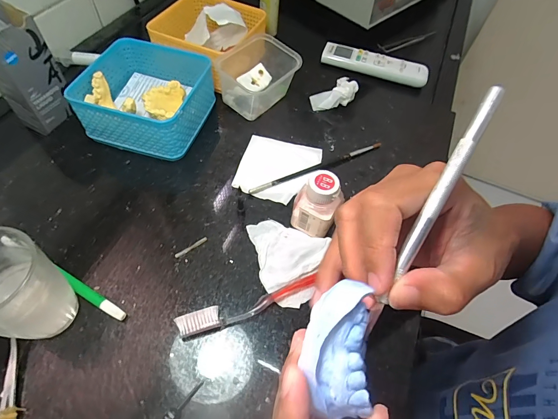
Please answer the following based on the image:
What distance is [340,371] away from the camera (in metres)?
0.135

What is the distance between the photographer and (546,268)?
0.315m

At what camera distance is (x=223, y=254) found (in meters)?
0.329

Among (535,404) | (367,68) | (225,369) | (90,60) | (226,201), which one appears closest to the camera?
(535,404)

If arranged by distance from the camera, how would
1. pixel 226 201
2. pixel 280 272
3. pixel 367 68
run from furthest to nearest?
1. pixel 367 68
2. pixel 226 201
3. pixel 280 272

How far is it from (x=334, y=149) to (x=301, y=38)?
0.312 metres

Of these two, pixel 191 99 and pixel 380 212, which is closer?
pixel 380 212

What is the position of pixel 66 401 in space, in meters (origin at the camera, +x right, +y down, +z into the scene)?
(-0.166, 0.149, 0.252)

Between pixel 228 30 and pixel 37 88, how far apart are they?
25.2cm

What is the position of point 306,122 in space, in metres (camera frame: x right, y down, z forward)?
(0.039, -0.121, 0.449)

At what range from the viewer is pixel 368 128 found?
446 millimetres

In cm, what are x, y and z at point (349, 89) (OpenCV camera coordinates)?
(9.6, -16.4, 44.0)

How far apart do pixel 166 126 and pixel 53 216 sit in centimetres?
15.0

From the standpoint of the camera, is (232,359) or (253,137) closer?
(232,359)

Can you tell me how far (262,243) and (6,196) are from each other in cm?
27.7

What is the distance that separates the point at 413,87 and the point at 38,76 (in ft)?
1.726

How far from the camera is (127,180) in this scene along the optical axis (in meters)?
0.371

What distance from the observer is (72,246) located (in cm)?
32.2

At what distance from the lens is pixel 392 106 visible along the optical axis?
483 mm

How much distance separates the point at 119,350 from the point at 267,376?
0.127 m

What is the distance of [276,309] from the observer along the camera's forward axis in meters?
0.302

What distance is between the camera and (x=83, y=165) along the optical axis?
1.235 ft

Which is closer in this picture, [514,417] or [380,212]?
[380,212]
